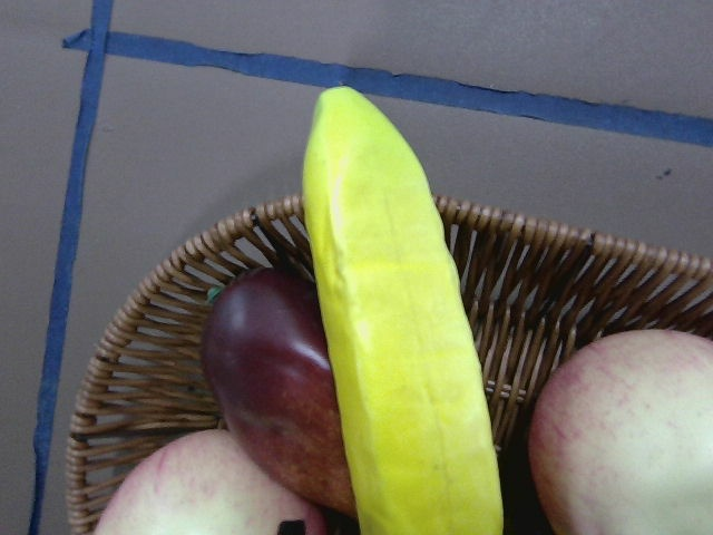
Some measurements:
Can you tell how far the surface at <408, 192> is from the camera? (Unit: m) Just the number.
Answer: 0.136
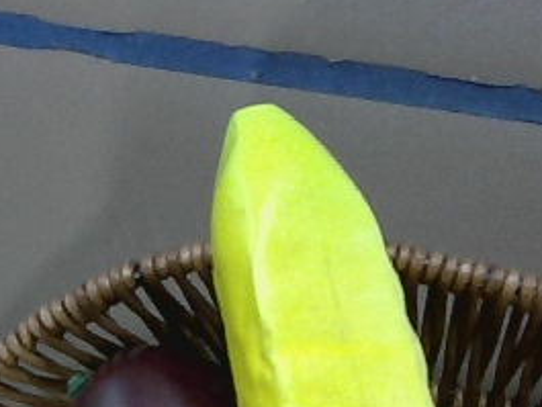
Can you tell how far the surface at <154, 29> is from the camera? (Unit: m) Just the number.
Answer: 0.275
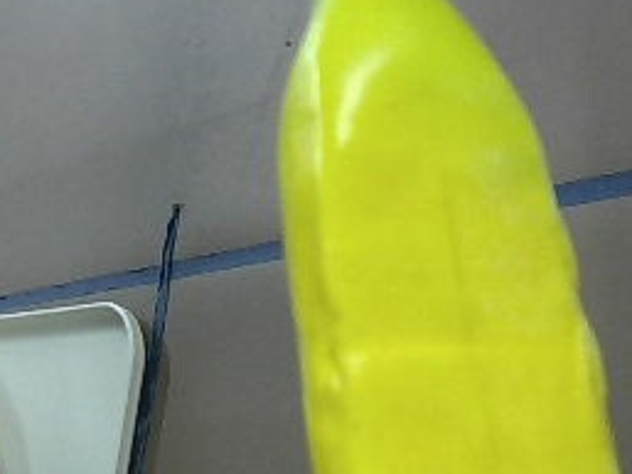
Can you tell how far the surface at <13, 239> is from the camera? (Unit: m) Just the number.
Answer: 0.733
